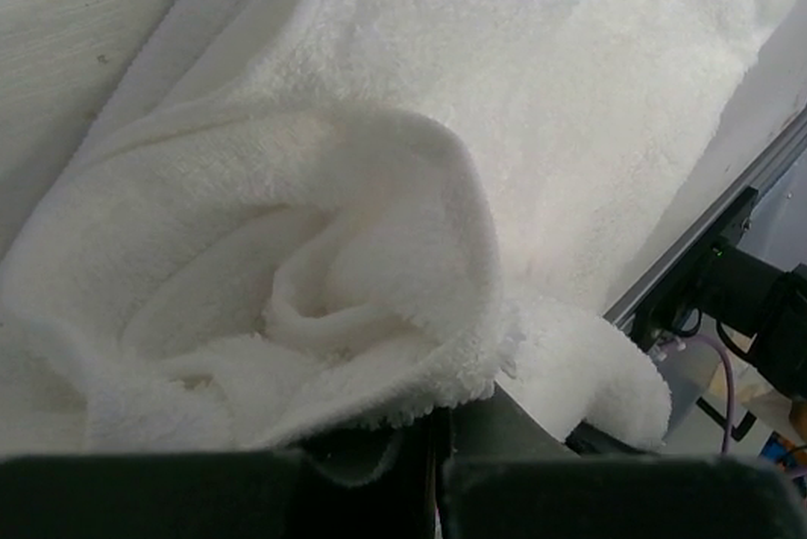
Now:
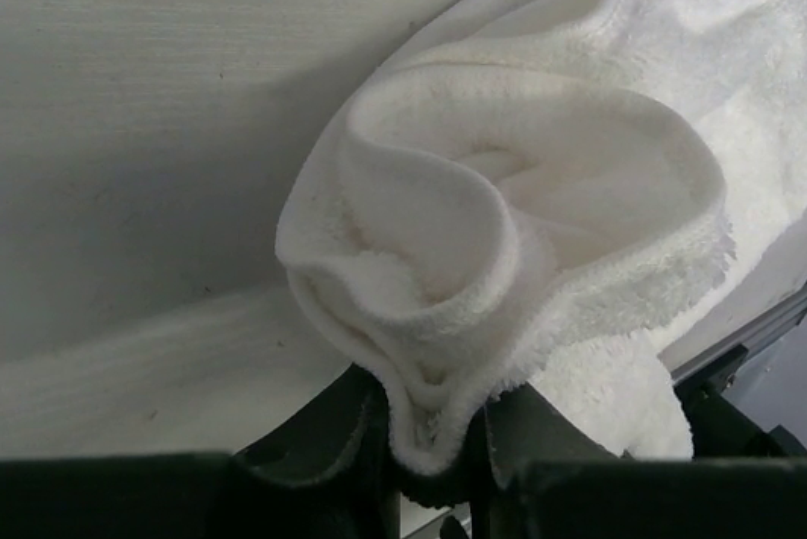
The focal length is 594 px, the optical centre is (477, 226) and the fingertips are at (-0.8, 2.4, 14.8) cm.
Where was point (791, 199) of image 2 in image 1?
[737, 46]
